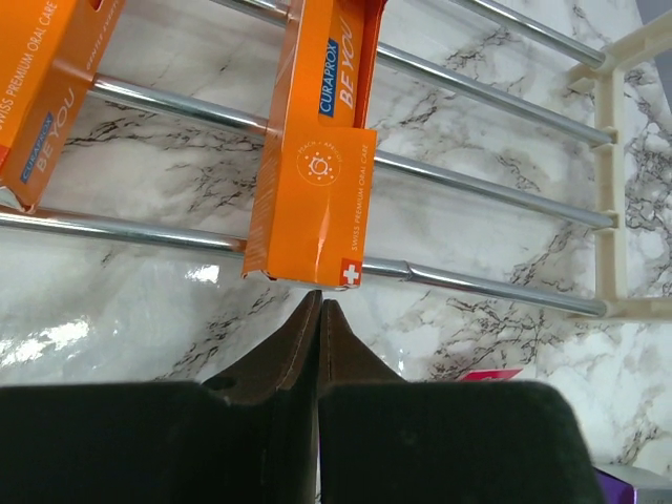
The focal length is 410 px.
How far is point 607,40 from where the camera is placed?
335mm

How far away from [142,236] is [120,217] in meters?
0.012

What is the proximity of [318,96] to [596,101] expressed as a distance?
0.241 meters

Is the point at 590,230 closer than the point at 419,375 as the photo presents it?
No

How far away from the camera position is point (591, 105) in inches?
12.47

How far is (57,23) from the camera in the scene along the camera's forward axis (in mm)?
115

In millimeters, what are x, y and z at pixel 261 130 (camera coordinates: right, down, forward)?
(-38, -62, 203)

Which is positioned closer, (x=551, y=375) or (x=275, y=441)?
(x=275, y=441)

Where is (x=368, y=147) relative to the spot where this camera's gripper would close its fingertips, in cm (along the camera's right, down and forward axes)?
(1.7, -5.9, 0.4)

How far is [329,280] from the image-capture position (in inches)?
5.58

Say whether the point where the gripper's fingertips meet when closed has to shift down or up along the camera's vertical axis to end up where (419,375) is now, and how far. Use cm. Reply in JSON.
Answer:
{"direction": "down", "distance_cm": 4.7}

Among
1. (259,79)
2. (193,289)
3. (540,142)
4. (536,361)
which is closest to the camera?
(193,289)

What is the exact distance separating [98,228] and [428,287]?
168mm

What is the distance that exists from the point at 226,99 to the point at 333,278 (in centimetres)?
11.4

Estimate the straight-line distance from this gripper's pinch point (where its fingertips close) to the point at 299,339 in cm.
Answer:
4.8

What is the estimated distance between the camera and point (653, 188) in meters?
0.338

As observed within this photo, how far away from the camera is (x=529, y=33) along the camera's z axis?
0.881ft

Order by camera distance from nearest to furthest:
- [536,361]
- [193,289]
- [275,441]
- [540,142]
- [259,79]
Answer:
1. [275,441]
2. [193,289]
3. [259,79]
4. [536,361]
5. [540,142]

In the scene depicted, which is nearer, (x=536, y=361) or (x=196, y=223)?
(x=196, y=223)

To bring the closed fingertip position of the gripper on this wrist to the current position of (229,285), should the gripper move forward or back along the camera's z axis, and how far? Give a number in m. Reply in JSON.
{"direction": "forward", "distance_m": 0.041}

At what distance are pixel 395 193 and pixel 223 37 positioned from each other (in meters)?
0.120

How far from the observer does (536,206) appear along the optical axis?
0.843 feet

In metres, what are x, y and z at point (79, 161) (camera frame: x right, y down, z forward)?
(-0.109, -0.040, 0.171)

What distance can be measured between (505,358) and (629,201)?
18.1cm

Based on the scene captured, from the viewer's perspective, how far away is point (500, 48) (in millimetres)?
281

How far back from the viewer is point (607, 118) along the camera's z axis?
0.907 ft

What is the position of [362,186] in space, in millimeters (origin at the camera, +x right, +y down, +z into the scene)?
(9, -26, 151)
